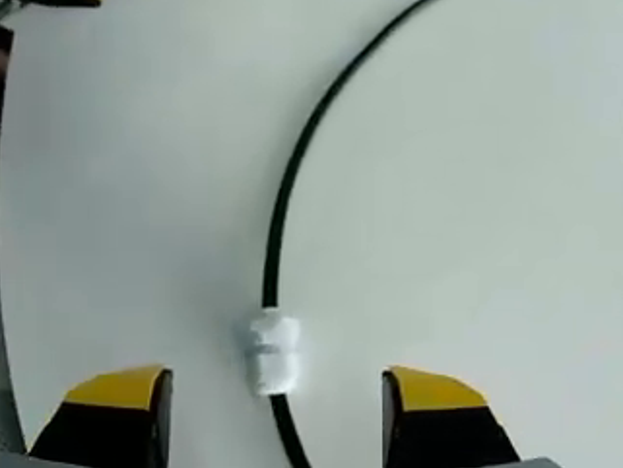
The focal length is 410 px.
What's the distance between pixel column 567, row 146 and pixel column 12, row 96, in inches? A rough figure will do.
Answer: 16
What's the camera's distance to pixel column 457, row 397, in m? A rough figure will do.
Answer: 0.09
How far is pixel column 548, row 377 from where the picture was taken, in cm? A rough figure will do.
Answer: 14
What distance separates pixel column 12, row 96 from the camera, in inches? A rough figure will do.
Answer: 11
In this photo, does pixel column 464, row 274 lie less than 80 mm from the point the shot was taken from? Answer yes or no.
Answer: no
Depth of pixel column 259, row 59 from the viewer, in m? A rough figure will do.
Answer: 0.24
